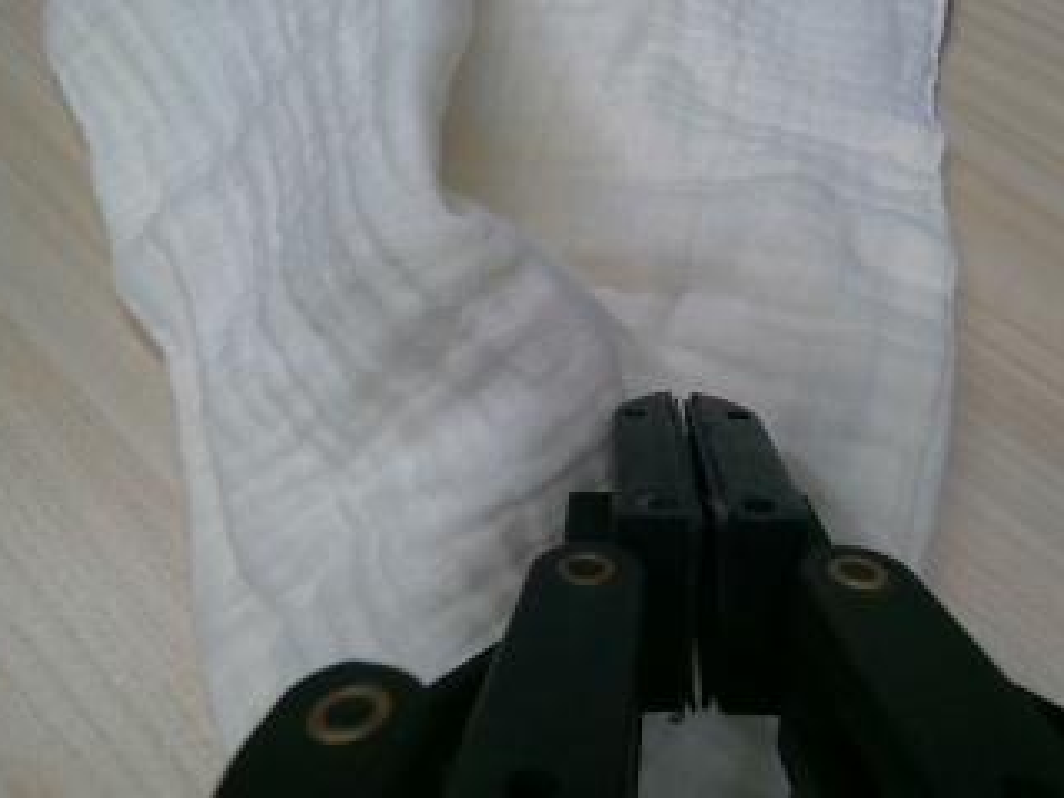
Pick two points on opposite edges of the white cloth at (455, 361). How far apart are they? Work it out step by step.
Physical size ≈ 13.2 cm
Endpoints: (170, 373), (947, 343)
Apparent size = sqrt((947 - 170)^2 + (373 - 343)^2) = 778 px
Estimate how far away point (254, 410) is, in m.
0.101
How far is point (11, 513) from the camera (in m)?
0.118
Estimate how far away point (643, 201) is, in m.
0.133
